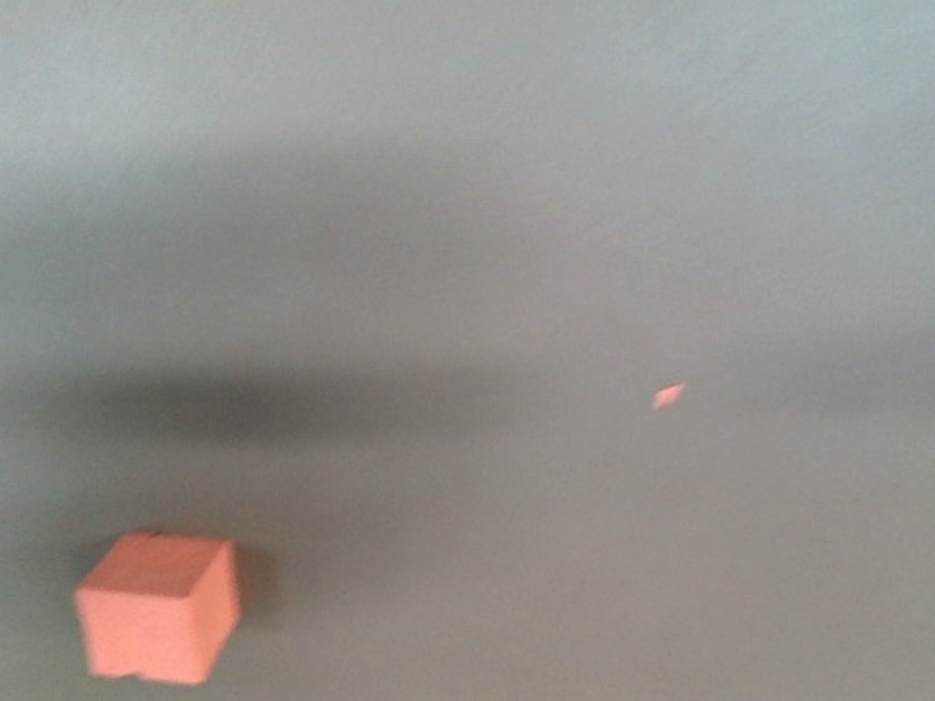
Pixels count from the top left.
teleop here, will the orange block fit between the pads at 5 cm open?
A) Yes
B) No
B
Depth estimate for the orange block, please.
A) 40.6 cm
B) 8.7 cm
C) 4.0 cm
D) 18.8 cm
A
